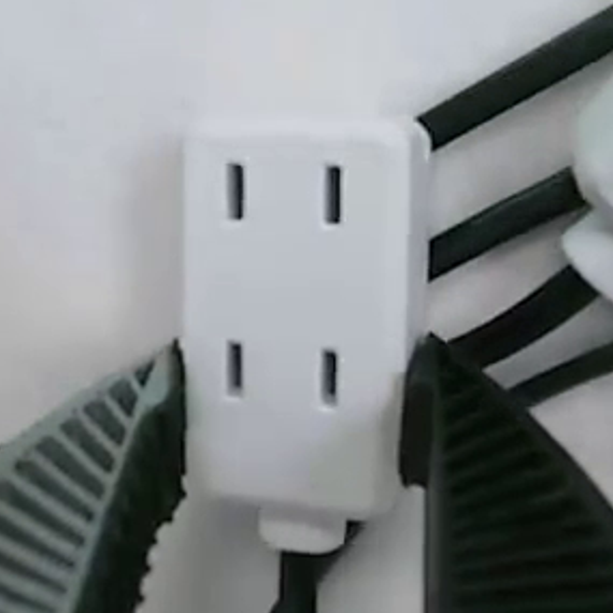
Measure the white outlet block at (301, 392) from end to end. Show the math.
Physical size ≈ 5.6 cm
Endpoints: (298, 551), (308, 121)
Apparent size = √((308 - 298)² + (551 - 121)²) = 430 px
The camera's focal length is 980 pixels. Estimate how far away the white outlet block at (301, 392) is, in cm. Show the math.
Depth = focal length · physical size / apparent size = 980 · 5.6 / 430 = 12.8 cm
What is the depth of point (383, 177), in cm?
11.6
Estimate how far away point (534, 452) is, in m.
0.105
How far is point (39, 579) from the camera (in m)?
0.091
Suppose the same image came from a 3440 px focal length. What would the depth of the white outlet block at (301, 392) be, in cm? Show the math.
Depth = focal length · physical size / apparent size = 3440 · 5.6 / 430 = 44.8 cm
